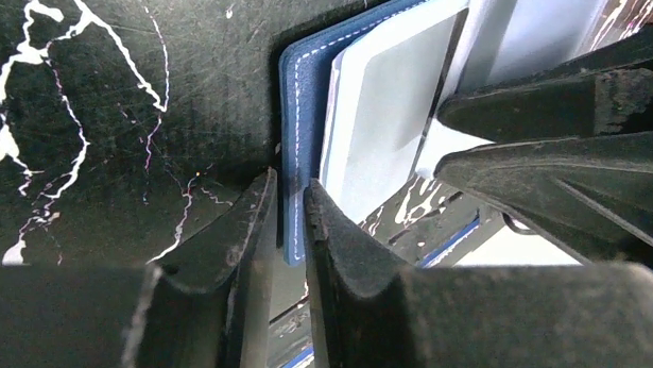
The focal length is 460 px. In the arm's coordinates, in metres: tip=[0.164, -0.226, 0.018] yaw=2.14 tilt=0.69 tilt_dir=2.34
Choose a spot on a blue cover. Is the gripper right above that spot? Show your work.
Blue cover: pixel (306, 60)
Spot straight below the gripper: (285, 180)
Error right in the image: about 0.006 m
Error up in the image: about 0.046 m
Image right, in the arm's axes = (cos(yaw), sin(yaw)) = (cos(2.14), sin(2.14)) = (-0.539, 0.842)
Image up, in the arm's axes = (-sin(yaw), cos(yaw)) = (-0.842, -0.539)
Move = error right * image right + error up * image up = 0.006 * (-0.539, 0.842) + 0.046 * (-0.842, -0.539) = (-0.042, -0.020) m
New position = tip + move = (0.164, -0.226) + (-0.042, -0.020) = (0.122, -0.246) m
Length of the move = sqrt((-0.042)^2 + (-0.020)^2) = 0.047 m
Lined up (within 0.02 m)? 0.047 >= 0.02, so no
